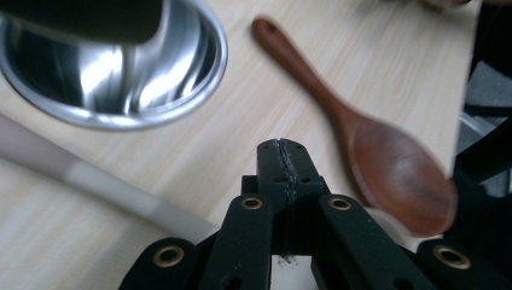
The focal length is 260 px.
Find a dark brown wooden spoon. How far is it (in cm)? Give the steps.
Position in the image: (403, 186)
Endpoints: (252, 32), (447, 227)
Size in the image = sqrt((447 - 252)^2 + (227 - 32)^2) = 276 px
Real size ≈ 20.7 cm
Depth = focal length * real size / size in the image = 260 * 20.7 / 276 = 19.5 cm
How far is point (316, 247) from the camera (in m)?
0.077
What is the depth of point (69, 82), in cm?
15.9
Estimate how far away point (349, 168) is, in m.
0.190
